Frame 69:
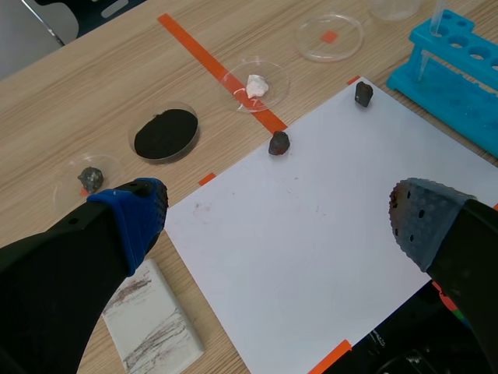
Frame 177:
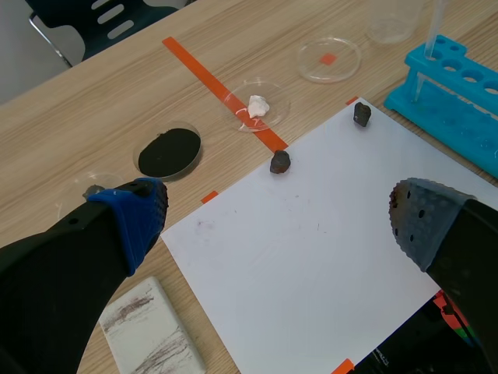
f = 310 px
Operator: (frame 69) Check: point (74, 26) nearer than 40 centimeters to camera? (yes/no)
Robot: No
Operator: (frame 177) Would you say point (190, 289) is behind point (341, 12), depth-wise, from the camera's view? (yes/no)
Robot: No
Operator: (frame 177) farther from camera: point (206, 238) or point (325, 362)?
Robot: Point (206, 238)
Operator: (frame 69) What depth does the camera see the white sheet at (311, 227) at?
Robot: 29.6 centimeters
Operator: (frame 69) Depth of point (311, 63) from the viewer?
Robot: 40.3 centimeters
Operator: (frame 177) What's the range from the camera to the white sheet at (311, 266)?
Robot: 28.9 centimeters
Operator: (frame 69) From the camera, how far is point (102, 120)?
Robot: 41.2 centimeters
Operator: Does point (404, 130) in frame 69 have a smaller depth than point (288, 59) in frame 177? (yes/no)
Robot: Yes
